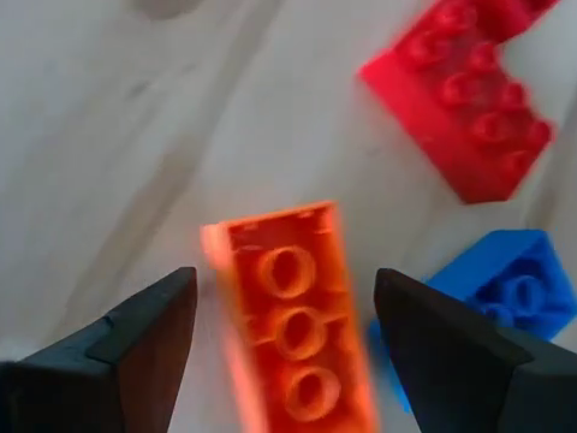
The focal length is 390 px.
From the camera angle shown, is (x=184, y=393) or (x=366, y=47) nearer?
(x=184, y=393)

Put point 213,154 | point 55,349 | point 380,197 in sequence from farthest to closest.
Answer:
point 380,197 → point 213,154 → point 55,349

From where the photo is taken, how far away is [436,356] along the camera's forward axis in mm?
80

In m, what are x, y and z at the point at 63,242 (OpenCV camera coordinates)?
(-0.060, 0.007, 0.098)

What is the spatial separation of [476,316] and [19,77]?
123 millimetres

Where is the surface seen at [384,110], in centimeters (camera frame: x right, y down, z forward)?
(3.3, -3.7, 13.9)

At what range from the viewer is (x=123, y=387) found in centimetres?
5.7

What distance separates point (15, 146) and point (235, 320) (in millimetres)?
72

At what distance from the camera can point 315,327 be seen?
9.6cm

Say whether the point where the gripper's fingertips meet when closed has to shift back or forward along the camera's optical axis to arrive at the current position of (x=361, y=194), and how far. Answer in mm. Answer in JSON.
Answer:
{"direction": "forward", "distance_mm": 25}

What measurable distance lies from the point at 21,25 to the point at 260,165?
0.075 m

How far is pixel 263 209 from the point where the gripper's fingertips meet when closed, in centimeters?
2.6

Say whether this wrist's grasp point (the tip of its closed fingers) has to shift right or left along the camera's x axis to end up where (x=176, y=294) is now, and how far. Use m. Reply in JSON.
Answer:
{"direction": "left", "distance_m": 0.026}

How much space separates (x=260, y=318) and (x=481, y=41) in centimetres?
11.0

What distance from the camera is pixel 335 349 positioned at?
101mm

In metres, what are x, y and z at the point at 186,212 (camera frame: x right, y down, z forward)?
(-0.030, -0.001, 0.111)

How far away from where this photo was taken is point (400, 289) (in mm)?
94

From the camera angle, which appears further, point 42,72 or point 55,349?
point 42,72

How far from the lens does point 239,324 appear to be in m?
0.094

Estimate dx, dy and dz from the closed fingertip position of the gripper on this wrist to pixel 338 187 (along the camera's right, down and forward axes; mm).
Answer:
(15, -30, 21)

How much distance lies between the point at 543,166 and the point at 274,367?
0.144m

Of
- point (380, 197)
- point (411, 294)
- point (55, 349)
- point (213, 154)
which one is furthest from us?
point (380, 197)

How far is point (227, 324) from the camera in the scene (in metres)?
0.110

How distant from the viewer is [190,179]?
0.112m

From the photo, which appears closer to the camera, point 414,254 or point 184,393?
point 184,393

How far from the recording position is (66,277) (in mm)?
98

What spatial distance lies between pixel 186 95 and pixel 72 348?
79mm
